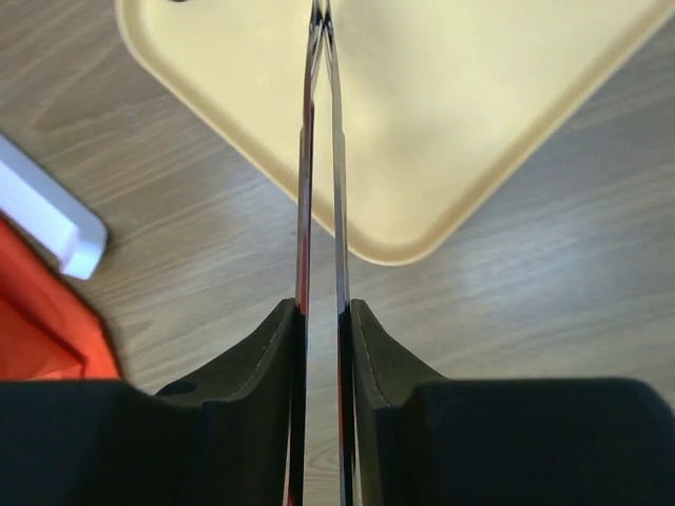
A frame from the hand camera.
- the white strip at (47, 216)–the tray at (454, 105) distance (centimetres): 25.1
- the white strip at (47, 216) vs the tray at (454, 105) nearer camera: tray
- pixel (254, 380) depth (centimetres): 8.1
